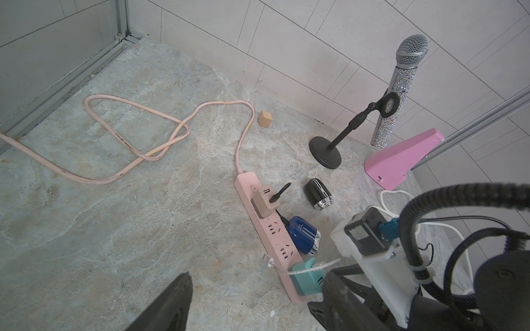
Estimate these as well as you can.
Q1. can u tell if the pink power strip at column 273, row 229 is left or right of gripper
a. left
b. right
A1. b

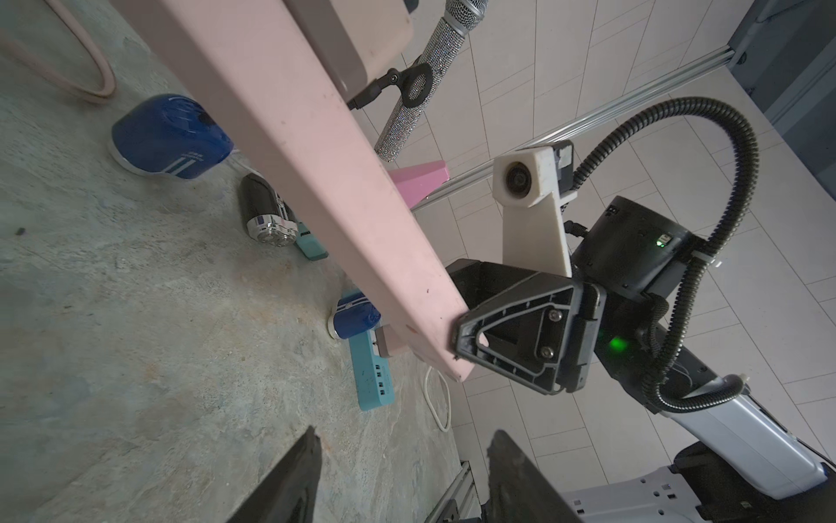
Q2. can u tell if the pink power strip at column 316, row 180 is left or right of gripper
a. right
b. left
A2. b

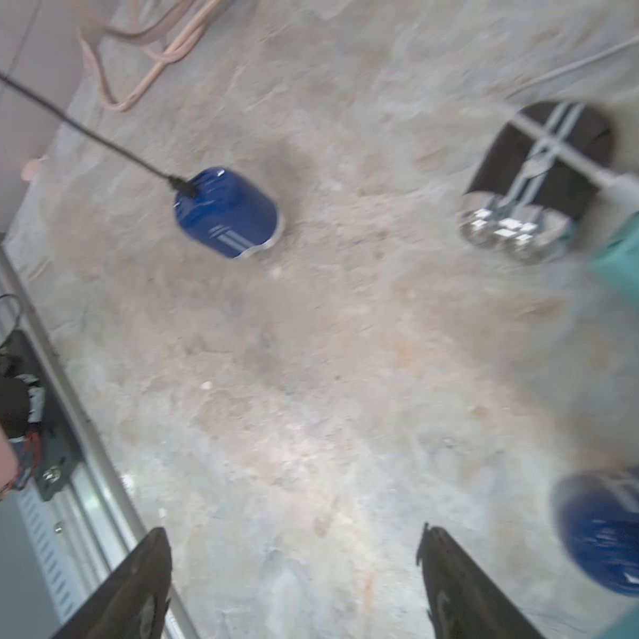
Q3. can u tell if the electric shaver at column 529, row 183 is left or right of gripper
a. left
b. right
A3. b

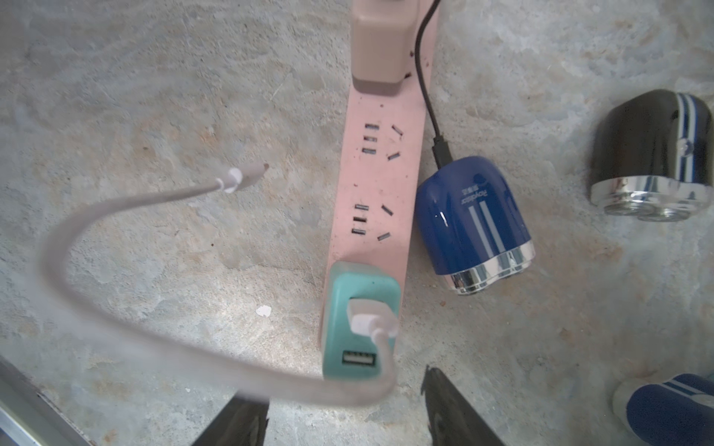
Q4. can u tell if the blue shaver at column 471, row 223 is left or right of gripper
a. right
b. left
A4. a

